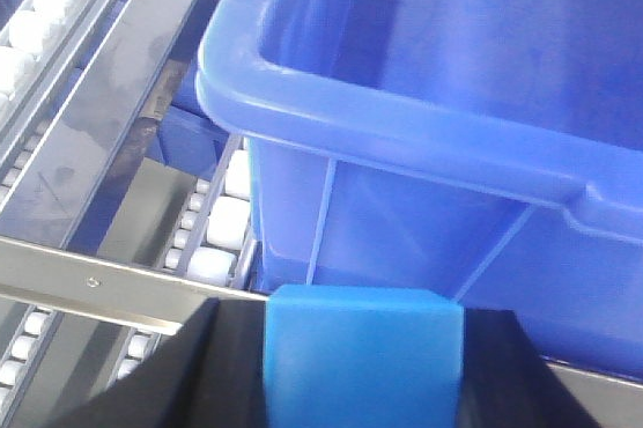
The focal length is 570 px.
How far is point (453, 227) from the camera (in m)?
0.216
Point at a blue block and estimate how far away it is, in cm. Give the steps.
Pixel: (363, 361)
Opposite edges: (266, 393), (456, 402)
Apparent size = √((456 - 266)² + (402 - 393)²) = 190 px
True size ≈ 3.2 cm
Depth = focal length × true size / apparent size = 570 × 3.2 / 190 = 9.6 cm
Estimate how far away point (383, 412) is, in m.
0.098
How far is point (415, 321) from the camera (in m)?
0.097
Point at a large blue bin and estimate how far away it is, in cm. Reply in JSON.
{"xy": [494, 139], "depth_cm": 16.8}
